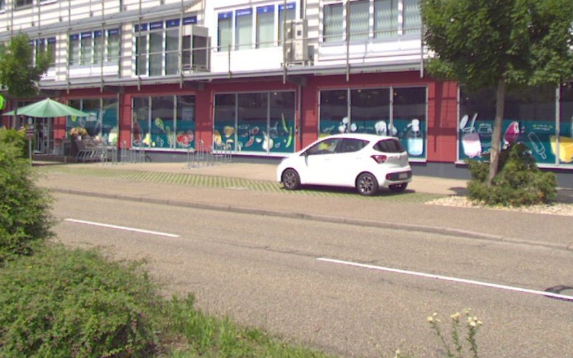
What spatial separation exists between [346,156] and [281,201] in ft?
7.44

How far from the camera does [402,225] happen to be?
12094 mm

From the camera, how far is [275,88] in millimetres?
25430

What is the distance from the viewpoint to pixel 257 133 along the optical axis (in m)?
26.2

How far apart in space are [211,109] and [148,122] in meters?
4.10

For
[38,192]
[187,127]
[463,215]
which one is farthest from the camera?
[187,127]

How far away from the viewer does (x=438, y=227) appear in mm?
11691

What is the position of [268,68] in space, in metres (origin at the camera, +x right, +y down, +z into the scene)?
(-0.68, -4.13, 25.81)

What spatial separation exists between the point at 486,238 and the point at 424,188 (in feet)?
24.6

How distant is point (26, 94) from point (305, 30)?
1231 centimetres

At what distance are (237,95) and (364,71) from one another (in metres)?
6.21

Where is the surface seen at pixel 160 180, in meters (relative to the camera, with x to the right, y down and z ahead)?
(-3.97, 0.05, 21.33)

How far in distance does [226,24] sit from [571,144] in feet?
47.5

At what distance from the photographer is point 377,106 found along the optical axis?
34.8 metres

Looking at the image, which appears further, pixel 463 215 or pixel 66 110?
pixel 66 110

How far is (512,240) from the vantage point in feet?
35.5

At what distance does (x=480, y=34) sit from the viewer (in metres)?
14.0

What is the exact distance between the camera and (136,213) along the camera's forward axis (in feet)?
45.9

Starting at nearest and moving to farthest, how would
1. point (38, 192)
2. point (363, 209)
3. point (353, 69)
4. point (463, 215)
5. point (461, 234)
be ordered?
1. point (38, 192)
2. point (461, 234)
3. point (463, 215)
4. point (363, 209)
5. point (353, 69)

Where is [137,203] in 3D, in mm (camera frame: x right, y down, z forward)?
(-3575, 571, 16331)

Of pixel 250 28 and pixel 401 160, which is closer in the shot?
pixel 401 160

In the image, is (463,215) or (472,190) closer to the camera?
(463,215)

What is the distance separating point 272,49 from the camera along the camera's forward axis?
83.8ft
